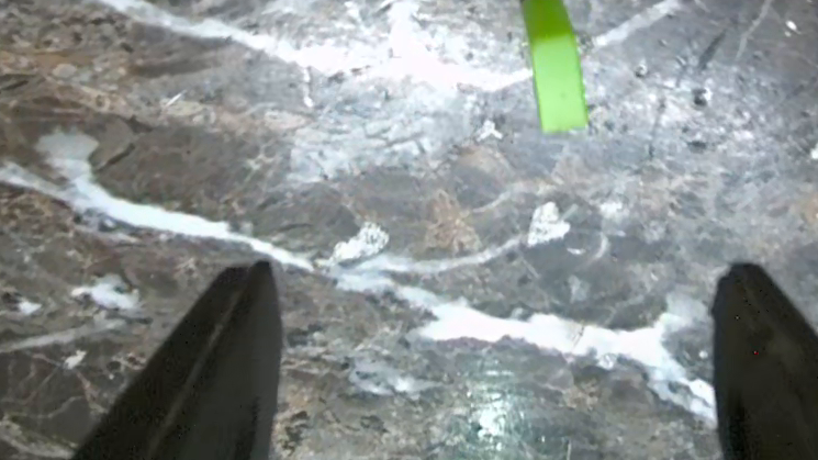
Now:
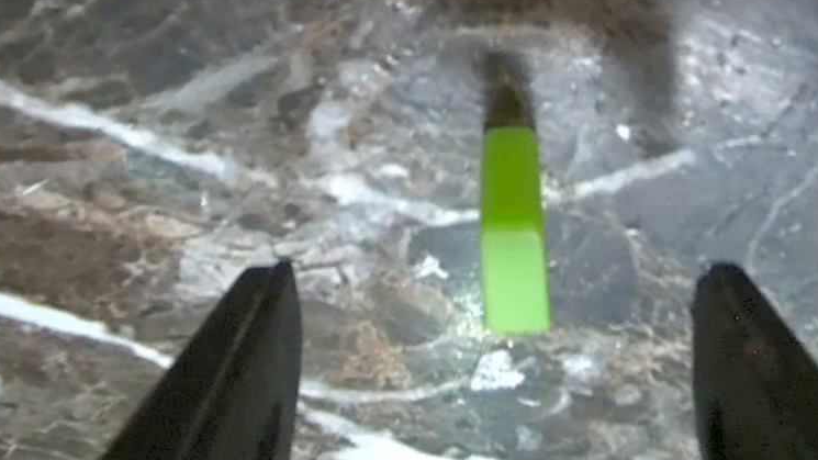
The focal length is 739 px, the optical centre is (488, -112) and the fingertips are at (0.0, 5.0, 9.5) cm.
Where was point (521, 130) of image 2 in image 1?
out of view
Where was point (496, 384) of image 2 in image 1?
[548, 237]
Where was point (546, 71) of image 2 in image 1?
out of view
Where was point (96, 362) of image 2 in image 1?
[219, 263]
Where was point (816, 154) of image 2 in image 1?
out of view
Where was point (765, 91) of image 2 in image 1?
out of view
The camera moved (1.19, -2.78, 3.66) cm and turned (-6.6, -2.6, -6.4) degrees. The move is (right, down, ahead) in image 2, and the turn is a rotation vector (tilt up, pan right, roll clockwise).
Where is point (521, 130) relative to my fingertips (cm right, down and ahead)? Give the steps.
In image 1: out of view, so can't triangulate
Depth ≈ 10.4 cm
Right of the camera ≈ 0.5 cm
Down from the camera ≈ 3.2 cm
Offset = (right, down, depth) - fingertips = (0.5, 3.2, 10.4) - (0.0, 5.0, 9.5) = (0.5, -1.8, 0.9) cm
Would closing now pinch that exact spot? no
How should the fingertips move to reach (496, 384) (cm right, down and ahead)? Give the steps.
In image 1: (548, 237)
Lens distortion: small
Corrected for the turn = (548, 237) rotated by (6.6, 2.6, 6.4) degrees = (545, 145)
Shift in y = 145 - 384 = -239 px
Pixels from centre = 145 - (-112) = 257 px
Depth = (focal length · move down - pixels from centre · move ahead) / shift = (739 · (-2.78) - 257 · 3.66) / (-239) = (-2054.42 - 940.62) / (-239) = -2995.04 / (-239) = 12.5 cm
Right of the camera ≈ 0.1 cm
Down from the camera ≈ 7.9 cm
Offset = (right, down, depth) - fingertips = (0.1, 7.9, 12.5) - (0.0, 5.0, 9.5) = (0.1, 2.9, 3.0) cm
Would closing now pinch that exact spot? no
